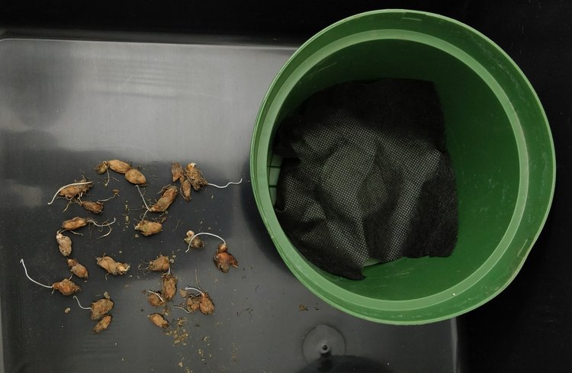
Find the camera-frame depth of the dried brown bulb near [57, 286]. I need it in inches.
About 21.2 in.
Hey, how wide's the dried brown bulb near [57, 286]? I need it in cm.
About 1.3 cm.
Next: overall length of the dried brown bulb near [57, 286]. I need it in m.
About 0.046 m.
